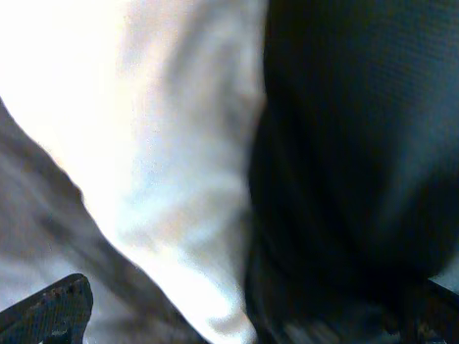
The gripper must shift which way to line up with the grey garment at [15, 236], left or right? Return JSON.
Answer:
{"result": "left"}
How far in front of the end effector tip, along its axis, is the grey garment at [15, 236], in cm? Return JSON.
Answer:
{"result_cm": 2.3}
